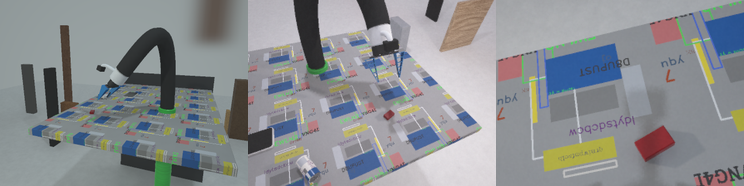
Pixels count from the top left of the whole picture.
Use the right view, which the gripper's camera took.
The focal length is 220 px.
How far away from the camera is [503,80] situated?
27.8 cm

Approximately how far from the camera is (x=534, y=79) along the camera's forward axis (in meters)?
0.272

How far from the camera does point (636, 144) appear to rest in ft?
0.668

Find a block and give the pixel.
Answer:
(654, 143)

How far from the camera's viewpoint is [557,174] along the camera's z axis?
0.212 metres

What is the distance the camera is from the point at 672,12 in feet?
4.679

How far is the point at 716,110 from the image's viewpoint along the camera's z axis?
22.2 cm
